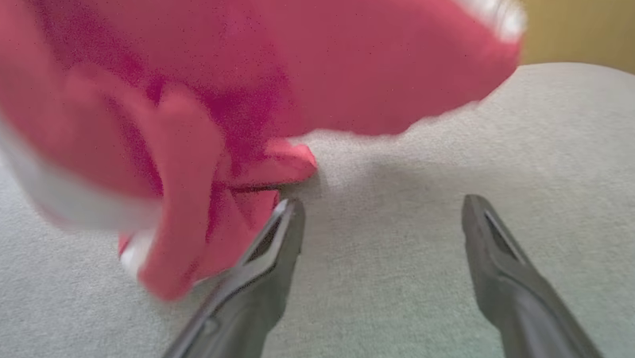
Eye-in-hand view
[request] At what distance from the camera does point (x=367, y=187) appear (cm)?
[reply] 28 centimetres.
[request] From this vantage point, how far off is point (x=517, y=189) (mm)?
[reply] It's 246 millimetres away.
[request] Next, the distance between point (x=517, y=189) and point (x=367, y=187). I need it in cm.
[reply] I get 10 centimetres.
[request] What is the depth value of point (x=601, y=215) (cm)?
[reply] Roughly 21 centimetres from the viewpoint.
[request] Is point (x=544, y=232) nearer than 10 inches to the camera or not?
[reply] yep
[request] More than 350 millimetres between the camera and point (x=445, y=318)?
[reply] nope
